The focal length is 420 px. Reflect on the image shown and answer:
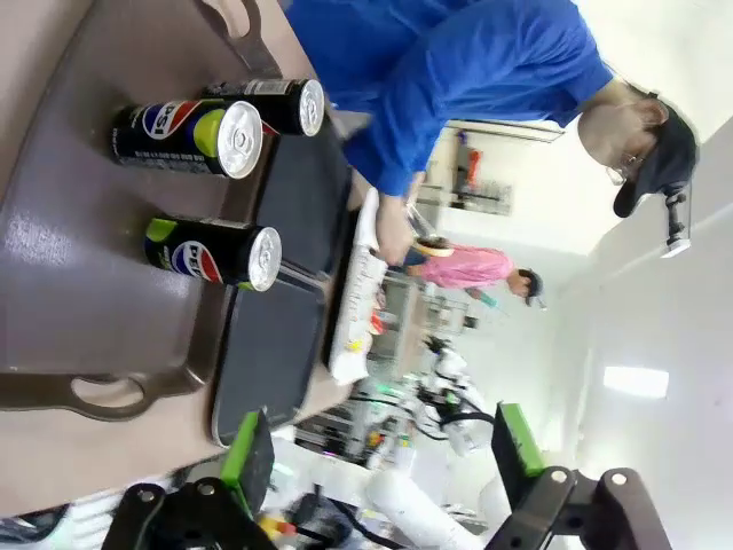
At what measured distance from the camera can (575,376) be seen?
4.321 meters

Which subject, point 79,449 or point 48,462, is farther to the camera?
point 79,449

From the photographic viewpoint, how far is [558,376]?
4.593 metres

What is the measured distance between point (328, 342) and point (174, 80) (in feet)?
2.177

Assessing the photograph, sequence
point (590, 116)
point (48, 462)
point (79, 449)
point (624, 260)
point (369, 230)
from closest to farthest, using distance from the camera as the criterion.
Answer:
point (48, 462)
point (79, 449)
point (590, 116)
point (369, 230)
point (624, 260)

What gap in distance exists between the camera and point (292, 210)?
0.634 metres

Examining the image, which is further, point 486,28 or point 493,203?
point 493,203

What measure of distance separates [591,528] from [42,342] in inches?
13.38

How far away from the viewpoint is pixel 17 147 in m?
0.194

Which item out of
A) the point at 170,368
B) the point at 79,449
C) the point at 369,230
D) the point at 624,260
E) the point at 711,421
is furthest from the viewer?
the point at 624,260

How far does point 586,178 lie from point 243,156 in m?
3.993

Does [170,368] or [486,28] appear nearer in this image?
[170,368]

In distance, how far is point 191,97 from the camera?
0.359 m

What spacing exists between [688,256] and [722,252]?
419mm

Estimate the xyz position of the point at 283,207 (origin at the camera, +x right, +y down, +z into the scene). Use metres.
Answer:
(-0.123, -0.108, 0.604)

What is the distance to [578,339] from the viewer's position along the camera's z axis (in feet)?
14.508

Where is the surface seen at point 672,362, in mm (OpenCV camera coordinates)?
(2580, 689, 2776)

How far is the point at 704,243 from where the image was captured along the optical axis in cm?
256.9

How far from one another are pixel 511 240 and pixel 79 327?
482.4cm

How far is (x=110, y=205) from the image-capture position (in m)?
0.292

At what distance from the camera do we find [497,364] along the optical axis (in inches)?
185.94

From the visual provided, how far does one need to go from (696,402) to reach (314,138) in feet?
10.999

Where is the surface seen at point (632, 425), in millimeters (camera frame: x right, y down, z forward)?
(2463, 1338, 3122)
